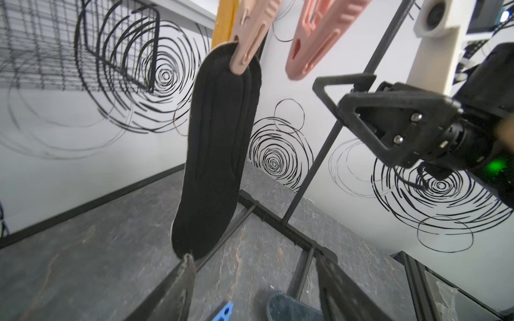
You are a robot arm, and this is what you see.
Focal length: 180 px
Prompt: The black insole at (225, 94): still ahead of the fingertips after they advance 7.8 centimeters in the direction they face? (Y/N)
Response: Y

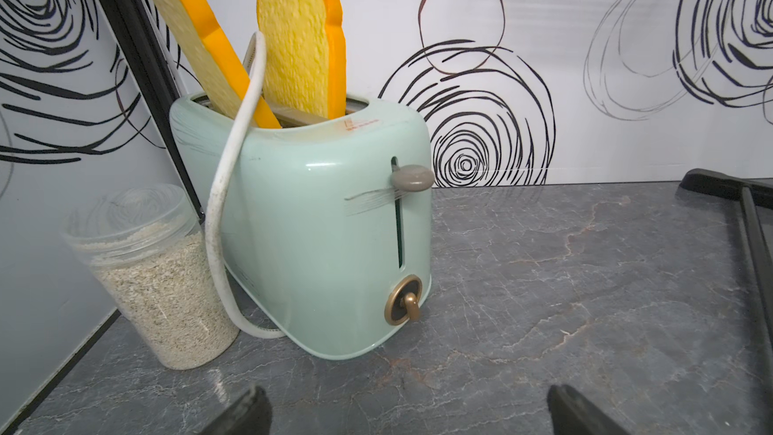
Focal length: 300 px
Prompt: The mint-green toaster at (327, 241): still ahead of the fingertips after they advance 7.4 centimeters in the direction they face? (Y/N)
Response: Y

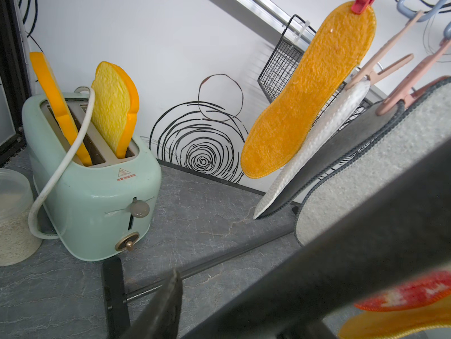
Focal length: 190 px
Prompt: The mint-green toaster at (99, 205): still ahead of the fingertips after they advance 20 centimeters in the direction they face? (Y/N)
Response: N

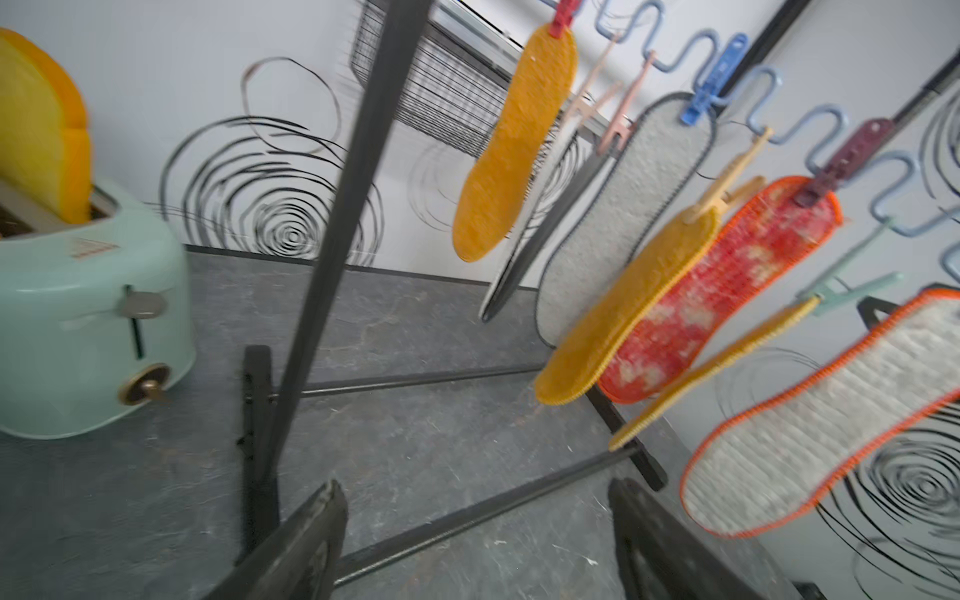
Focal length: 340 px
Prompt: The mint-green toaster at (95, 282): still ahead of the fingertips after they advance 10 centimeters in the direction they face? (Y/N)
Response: Y

